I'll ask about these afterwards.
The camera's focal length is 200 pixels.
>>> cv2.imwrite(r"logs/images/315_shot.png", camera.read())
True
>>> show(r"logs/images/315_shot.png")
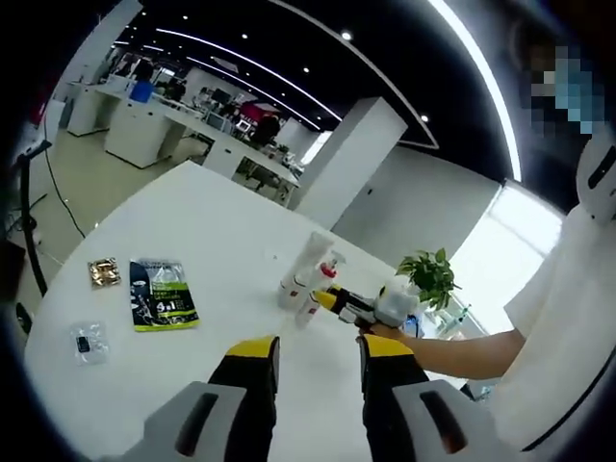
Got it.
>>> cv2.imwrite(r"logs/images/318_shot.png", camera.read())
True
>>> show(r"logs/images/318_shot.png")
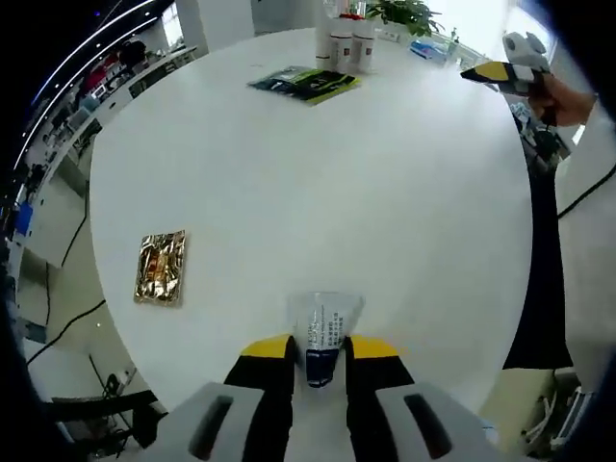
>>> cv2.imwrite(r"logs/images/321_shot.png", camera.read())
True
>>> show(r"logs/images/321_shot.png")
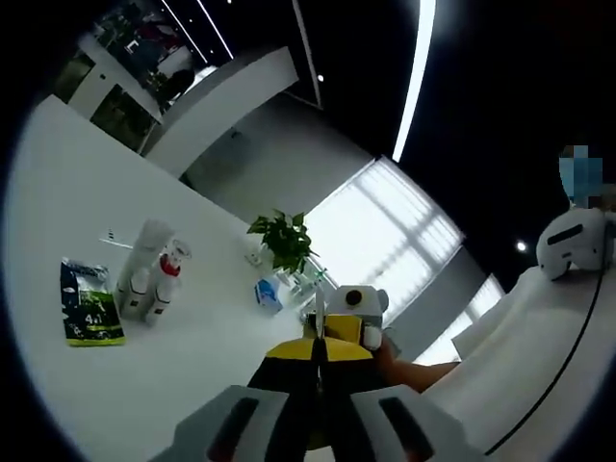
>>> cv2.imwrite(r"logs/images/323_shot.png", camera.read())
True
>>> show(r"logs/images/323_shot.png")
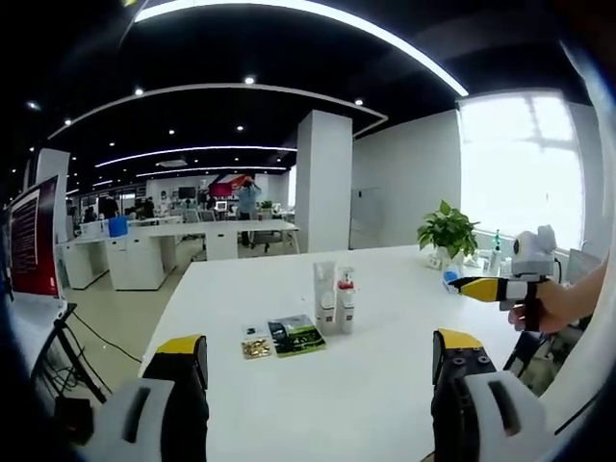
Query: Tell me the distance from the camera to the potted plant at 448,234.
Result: Roughly 912 mm.
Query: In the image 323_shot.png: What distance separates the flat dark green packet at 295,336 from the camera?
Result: Roughly 469 mm.
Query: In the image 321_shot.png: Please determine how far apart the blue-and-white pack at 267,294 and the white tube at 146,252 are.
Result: Roughly 594 mm.
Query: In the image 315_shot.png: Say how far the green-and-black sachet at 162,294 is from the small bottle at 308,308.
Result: Roughly 296 mm.
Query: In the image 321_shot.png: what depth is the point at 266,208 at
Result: Roughly 2678 mm.
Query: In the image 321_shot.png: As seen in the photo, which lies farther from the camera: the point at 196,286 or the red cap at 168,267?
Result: The point at 196,286.
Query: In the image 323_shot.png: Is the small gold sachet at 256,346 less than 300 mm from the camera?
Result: No.
